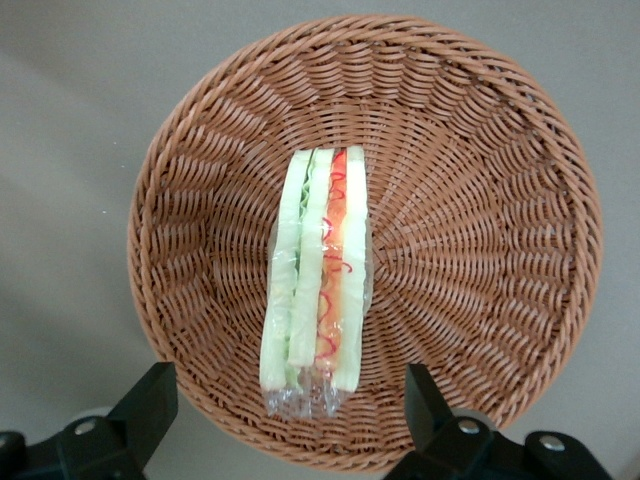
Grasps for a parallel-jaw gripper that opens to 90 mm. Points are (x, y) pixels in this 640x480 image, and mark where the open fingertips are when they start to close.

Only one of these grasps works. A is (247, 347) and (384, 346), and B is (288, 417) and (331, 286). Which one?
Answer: A

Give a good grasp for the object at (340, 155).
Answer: [[236, 342], [398, 315]]

